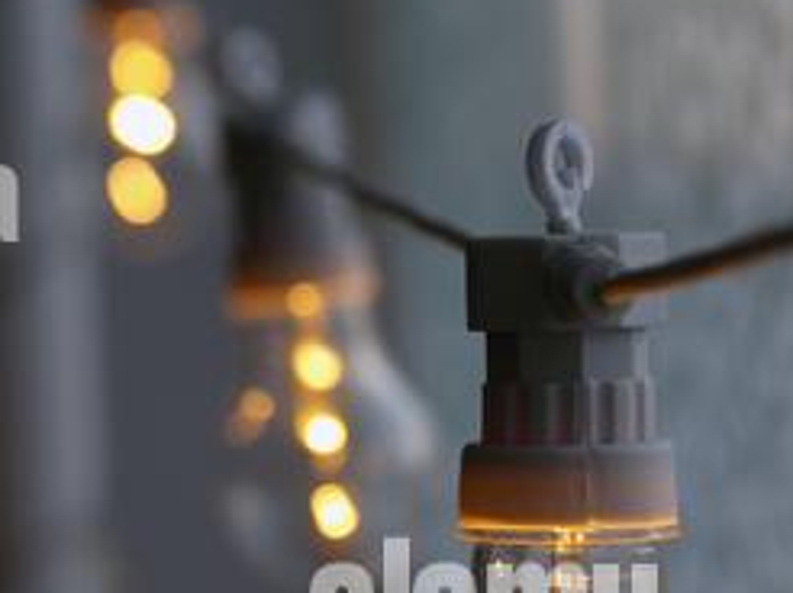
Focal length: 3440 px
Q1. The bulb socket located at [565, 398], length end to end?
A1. 4.3 centimeters

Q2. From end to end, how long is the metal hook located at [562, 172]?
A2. 1.6 centimeters

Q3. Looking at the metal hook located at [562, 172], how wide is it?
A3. 0.9 centimeters

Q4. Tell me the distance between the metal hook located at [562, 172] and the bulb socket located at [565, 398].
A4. 3.3 centimeters

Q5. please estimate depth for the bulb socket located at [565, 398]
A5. 49.3 centimeters

